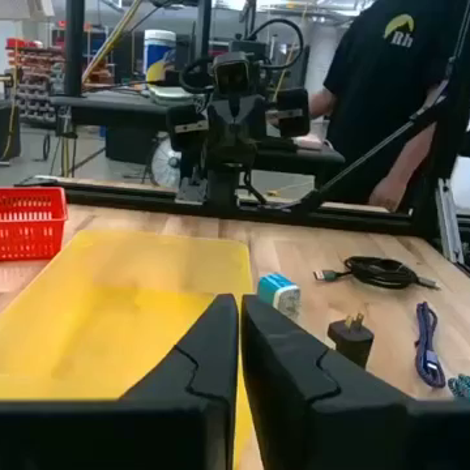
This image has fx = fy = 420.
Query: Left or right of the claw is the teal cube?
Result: Right
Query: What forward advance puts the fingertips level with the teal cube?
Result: ~30.0 centimetres
